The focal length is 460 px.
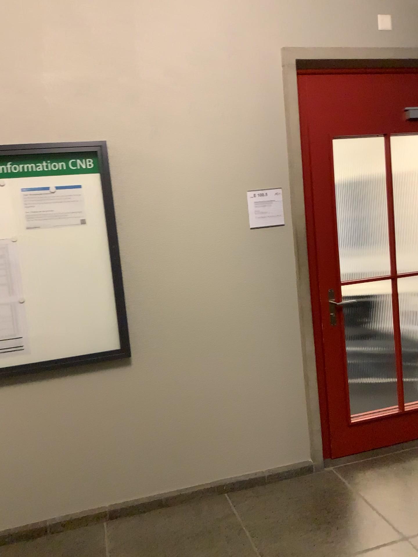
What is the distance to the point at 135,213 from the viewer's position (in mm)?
2449

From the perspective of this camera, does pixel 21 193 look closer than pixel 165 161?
Yes

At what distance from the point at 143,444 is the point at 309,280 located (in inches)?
52.4

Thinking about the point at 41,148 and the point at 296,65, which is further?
the point at 296,65

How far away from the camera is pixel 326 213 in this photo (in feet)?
9.17

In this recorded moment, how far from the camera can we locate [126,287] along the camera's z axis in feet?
8.06

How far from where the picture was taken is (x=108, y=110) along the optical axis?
7.79 feet

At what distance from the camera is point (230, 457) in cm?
268

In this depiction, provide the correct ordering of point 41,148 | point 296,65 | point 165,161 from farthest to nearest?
point 296,65 → point 165,161 → point 41,148

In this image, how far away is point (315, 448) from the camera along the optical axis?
9.11 ft

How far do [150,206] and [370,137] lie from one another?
1420mm

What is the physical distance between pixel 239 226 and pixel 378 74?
1.31 metres

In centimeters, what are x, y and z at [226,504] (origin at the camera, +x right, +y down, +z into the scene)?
(10, 125, 249)

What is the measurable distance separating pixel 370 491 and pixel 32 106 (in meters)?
2.67

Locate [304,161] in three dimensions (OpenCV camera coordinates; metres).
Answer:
(0.57, -0.66, 2.73)

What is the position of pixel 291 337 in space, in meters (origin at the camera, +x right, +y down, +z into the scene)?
(0.49, 0.38, 2.73)

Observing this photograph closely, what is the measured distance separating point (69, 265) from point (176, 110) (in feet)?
3.25

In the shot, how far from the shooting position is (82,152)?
233cm

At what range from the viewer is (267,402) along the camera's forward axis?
2711mm

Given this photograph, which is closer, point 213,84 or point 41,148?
point 41,148

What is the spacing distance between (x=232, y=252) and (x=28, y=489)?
1651 millimetres

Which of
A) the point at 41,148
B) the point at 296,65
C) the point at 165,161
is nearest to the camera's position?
the point at 41,148

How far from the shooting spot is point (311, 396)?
2.75 m
